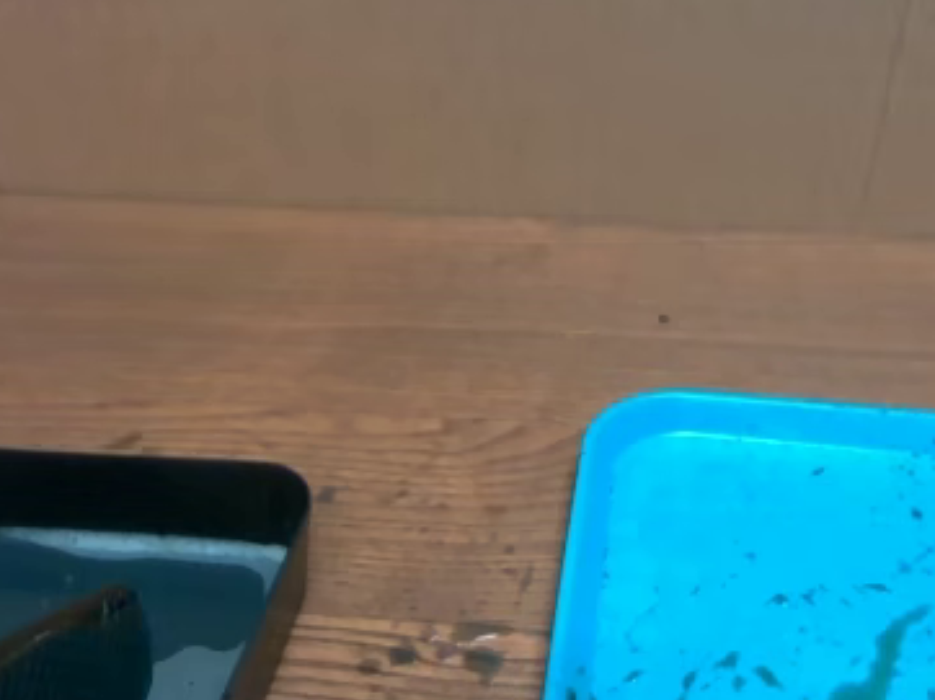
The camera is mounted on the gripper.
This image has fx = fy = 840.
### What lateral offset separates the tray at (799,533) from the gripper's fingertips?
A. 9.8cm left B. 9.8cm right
B.

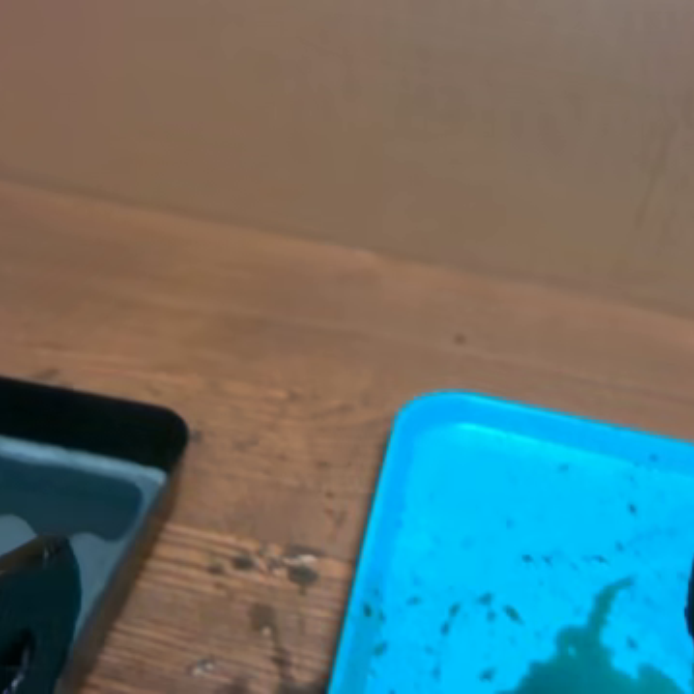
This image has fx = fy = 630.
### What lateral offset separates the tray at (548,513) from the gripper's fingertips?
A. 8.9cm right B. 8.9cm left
A.

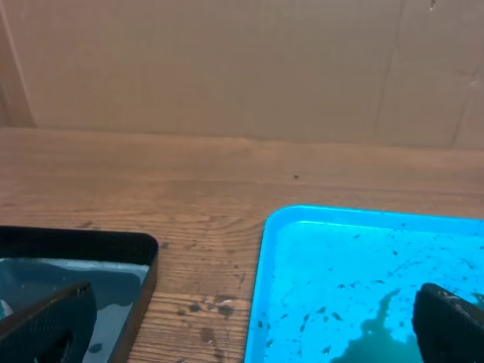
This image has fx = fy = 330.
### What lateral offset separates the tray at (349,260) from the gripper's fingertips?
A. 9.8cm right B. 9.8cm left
A.

